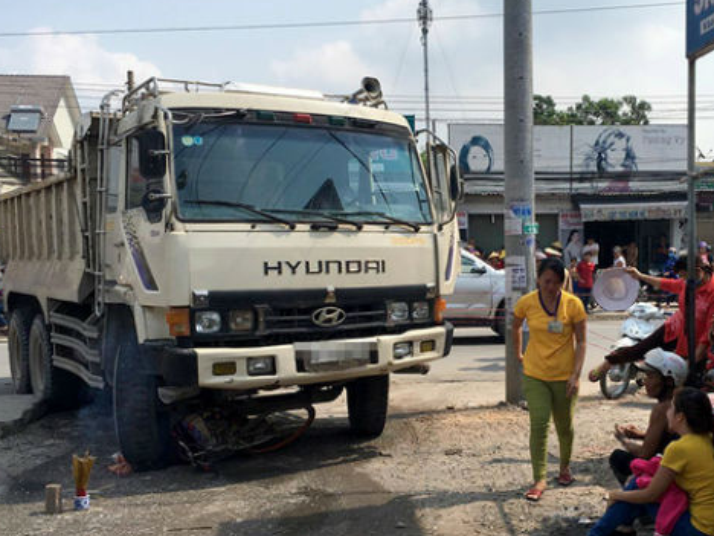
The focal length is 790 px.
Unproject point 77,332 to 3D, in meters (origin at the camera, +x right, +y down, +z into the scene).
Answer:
(-2.47, 0.57, 7.21)

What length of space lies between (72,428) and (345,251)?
12.6 feet

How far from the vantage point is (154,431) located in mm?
5878

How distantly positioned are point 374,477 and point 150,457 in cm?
166

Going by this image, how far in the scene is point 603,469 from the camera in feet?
18.0

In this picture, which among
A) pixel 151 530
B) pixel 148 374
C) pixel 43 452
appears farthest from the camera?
pixel 43 452

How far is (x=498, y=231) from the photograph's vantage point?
25243 mm

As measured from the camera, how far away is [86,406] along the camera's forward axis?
8.75 m

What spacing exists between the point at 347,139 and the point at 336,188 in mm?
437

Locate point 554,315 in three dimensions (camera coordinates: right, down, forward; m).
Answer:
(1.28, 0.30, 5.02)

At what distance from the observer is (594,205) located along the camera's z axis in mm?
24394

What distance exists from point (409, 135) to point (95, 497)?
11.7 ft

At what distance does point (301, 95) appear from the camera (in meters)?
6.29

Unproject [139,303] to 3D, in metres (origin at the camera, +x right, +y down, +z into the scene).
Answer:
(-1.49, 0.24, 5.56)

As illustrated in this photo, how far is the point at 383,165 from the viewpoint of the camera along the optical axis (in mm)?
6129

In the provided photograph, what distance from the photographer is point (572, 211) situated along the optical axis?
82.2 feet

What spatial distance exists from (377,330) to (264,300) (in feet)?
3.00

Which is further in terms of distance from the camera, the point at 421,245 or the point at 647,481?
the point at 421,245

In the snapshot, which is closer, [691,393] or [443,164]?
[691,393]

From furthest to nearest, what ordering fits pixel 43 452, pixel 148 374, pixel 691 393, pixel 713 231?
pixel 713 231 → pixel 43 452 → pixel 148 374 → pixel 691 393

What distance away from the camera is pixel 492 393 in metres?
8.64

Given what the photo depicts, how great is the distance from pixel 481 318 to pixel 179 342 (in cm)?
889

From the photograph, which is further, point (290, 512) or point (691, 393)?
point (290, 512)
